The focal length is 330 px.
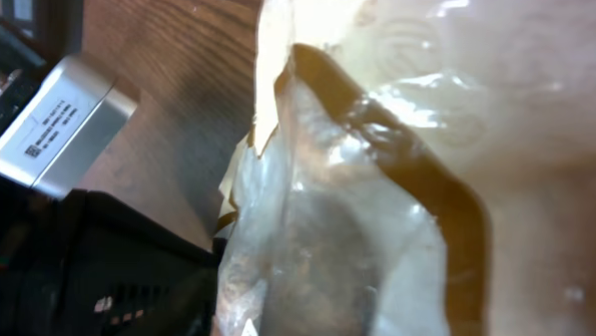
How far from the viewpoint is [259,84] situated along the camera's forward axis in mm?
141

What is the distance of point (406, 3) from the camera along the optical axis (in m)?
0.097

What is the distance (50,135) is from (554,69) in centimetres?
13.6

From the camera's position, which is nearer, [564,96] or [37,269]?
[564,96]

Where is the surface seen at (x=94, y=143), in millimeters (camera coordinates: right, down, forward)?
(-66, -8, 104)

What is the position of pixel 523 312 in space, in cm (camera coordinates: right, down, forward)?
(5.6, 3.6, 8.1)

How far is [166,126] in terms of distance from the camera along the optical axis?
224 millimetres

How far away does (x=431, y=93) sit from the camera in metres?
0.092

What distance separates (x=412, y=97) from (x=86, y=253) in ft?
0.418

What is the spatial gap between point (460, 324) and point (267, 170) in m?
0.079

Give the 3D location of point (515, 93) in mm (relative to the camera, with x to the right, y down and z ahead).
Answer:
(53, -18, 79)

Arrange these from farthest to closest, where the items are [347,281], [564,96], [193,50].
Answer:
[193,50], [347,281], [564,96]

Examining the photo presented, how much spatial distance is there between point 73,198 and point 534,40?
17.6 cm

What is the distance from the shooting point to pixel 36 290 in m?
0.104

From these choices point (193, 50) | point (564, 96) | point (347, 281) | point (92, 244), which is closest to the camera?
point (564, 96)

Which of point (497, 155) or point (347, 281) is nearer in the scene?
point (497, 155)

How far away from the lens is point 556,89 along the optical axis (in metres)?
0.074

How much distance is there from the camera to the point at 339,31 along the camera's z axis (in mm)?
112

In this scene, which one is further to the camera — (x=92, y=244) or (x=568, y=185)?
(x=92, y=244)

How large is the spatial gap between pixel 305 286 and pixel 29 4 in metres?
0.399

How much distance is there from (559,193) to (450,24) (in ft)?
0.164

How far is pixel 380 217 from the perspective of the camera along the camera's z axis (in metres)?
0.103

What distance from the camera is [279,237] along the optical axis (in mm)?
111
